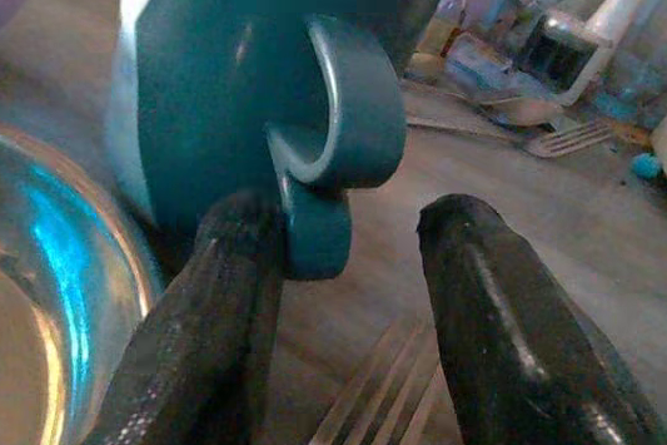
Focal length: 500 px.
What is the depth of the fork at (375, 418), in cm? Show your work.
Real span ≈ 2.0 cm
Endpoints: (339, 397), (417, 444)
Span in pixels = √((417 − 339)² + (444 − 397)²) = 91 px
Depth = focal length × real span / span in pixels = 500 × 2.0 / 91 = 11.0 cm
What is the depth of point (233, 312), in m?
0.066
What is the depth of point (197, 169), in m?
0.120
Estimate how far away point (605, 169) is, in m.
0.348
